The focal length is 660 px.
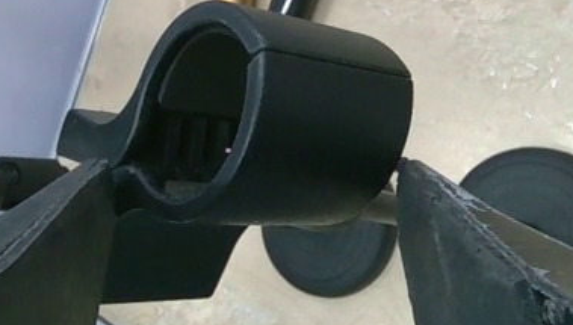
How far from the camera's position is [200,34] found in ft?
0.45

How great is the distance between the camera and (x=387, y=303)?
460mm

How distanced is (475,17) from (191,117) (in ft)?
1.12

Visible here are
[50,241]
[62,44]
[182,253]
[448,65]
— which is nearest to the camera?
[50,241]

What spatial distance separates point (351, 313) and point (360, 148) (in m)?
0.36

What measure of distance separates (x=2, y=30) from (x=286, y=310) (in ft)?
1.38

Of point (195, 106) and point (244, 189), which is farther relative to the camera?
point (195, 106)

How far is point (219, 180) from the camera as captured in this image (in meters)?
0.13

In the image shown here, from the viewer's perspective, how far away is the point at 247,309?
526 millimetres

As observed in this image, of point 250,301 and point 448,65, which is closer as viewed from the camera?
point 448,65

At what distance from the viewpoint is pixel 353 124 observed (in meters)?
0.13

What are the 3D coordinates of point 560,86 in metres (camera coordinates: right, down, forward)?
(0.171, -0.048, 0.414)

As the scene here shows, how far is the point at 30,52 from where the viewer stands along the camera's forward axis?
27.45 inches

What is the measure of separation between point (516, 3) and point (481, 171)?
0.12 metres

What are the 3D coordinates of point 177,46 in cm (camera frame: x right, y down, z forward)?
(-2.4, -2.6, 14.2)

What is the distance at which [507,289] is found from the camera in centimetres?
8.3

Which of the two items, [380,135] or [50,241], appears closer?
[50,241]

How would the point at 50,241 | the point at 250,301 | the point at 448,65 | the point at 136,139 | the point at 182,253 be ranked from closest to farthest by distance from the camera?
the point at 50,241, the point at 136,139, the point at 182,253, the point at 448,65, the point at 250,301

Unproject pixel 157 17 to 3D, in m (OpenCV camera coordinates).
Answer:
(-0.127, -0.143, 0.634)

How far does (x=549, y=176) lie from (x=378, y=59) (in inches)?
11.66

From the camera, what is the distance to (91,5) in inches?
29.02

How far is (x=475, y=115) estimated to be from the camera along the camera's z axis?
17.39 inches

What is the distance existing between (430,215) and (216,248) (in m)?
0.09
